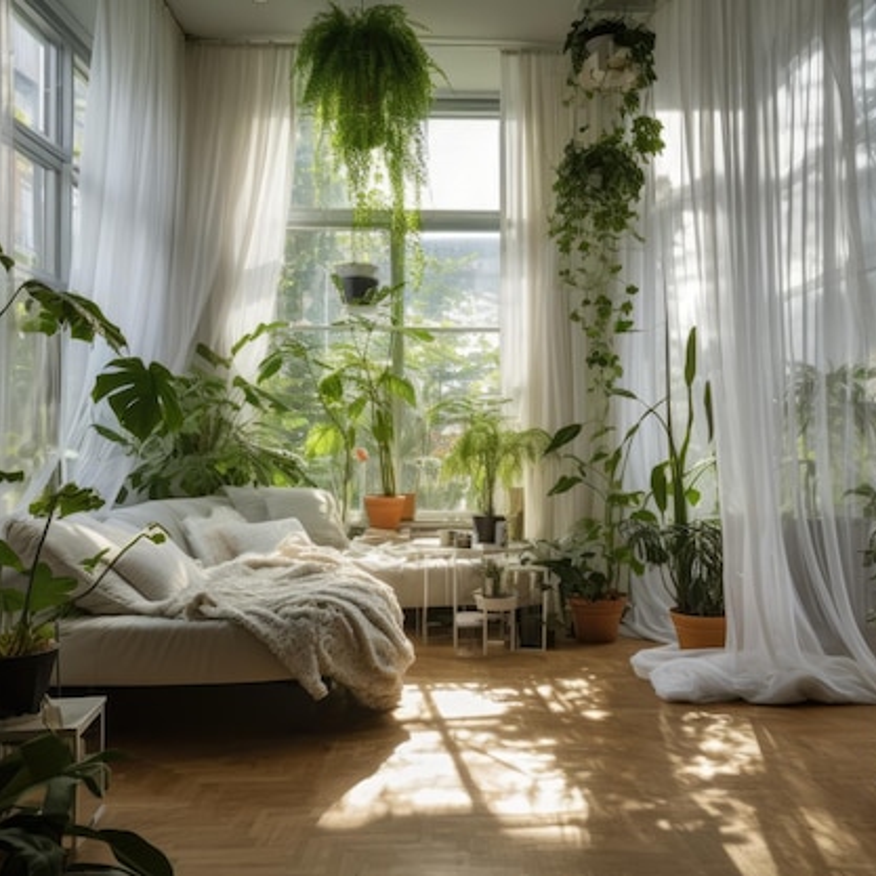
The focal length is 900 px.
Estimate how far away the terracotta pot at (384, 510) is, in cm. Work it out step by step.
Endpoints: (364, 511), (405, 511)
True span ≈ 25.9 cm
Apparent span = 405 − 364 = 41 px
Depth = focal length × true span ÷ apparent span = 900 × 25.9 ÷ 41 = 568.5 cm
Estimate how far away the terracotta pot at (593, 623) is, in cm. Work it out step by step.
Endpoints: (568, 606), (625, 606)
True span ≈ 31.6 cm
Apparent span = 625 − 568 = 57 px
Depth = focal length × true span ÷ apparent span = 900 × 31.6 ÷ 57 = 498.9 cm
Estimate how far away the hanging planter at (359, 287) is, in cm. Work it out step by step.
Endpoints: (335, 282), (380, 282)
True span ≈ 27.8 cm
Apparent span = 380 − 335 = 45 px
Depth = focal length × true span ÷ apparent span = 900 × 27.8 ÷ 45 = 556.0 cm
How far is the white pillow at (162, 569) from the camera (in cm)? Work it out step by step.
Endpoints: (123, 544), (177, 596)
True span ≈ 28.9 cm
Apparent span = √((177 − 123)² + (596 − 544)²) = 75 px
Depth = focal length × true span ÷ apparent span = 900 × 28.9 ÷ 75 = 346.8 cm
